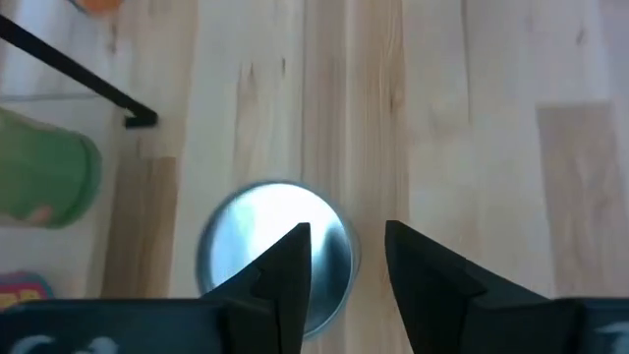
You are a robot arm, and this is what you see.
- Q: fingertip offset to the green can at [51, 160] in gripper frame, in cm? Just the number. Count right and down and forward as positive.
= -15.8, -0.6, +7.1
